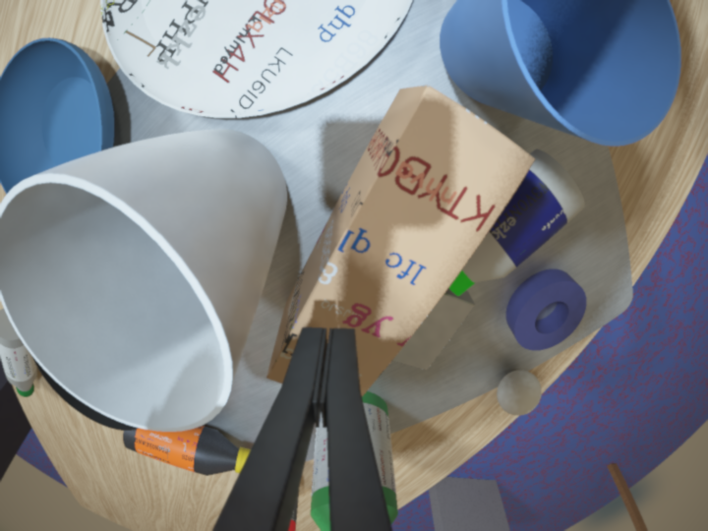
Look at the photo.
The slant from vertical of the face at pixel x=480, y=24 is 3 deg.
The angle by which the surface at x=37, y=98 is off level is 36 deg.
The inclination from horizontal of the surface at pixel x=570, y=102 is 86 deg.
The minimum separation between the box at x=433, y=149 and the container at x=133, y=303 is 2.1 centimeters.
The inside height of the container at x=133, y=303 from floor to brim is 13.8 centimeters.
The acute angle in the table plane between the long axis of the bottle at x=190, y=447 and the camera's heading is 72 deg.
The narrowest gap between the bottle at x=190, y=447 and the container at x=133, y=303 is 20.3 centimeters.
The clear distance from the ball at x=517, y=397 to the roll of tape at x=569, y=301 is 2.9 centimeters.
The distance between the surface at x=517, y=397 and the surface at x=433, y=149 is 23.4 centimeters.
